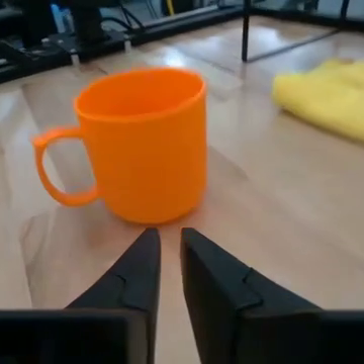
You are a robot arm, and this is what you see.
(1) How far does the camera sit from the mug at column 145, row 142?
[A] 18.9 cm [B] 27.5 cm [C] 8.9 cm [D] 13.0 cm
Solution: [A] 18.9 cm
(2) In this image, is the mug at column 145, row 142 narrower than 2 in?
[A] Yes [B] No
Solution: [B] No
